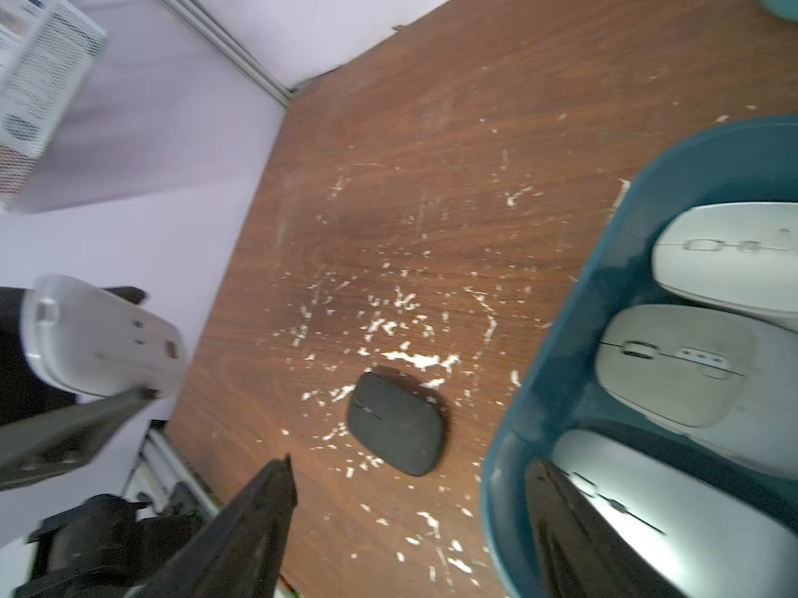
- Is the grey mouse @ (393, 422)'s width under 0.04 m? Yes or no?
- No
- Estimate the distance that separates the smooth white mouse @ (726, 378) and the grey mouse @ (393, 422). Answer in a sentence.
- The actual distance between the smooth white mouse @ (726, 378) and the grey mouse @ (393, 422) is close to 0.210 m.
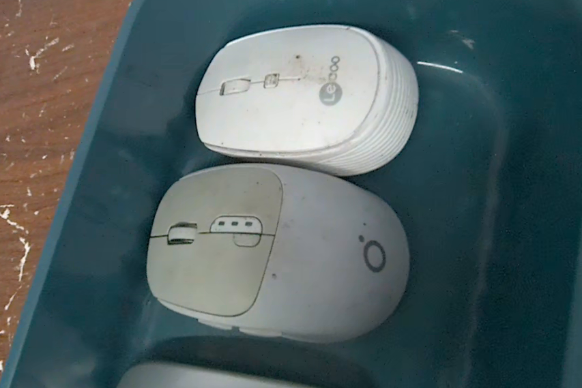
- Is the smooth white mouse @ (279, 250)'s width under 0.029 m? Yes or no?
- No
